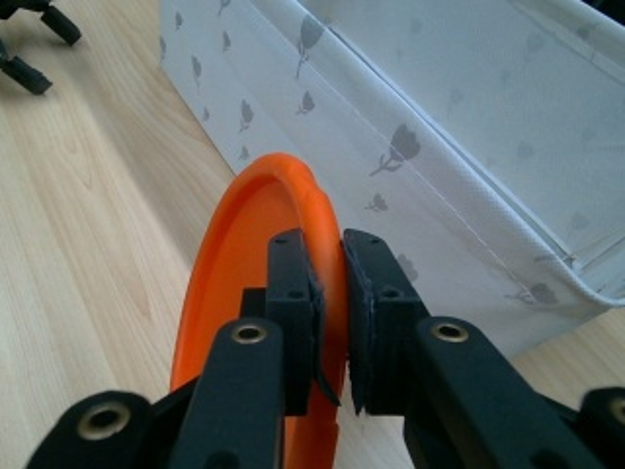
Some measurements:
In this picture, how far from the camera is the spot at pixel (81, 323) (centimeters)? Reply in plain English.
About 31.2 cm from the camera.

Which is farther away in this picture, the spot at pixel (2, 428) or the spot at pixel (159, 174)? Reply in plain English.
The spot at pixel (159, 174) is deeper.

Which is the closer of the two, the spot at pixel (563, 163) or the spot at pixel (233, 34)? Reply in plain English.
The spot at pixel (233, 34) is closer.

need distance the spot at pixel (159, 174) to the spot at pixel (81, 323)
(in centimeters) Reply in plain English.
Straight line: 16.0 cm.

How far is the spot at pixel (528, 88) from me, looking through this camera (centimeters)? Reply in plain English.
Depth: 44.6 cm.

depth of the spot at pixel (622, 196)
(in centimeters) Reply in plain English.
Maybe 41.1 cm.

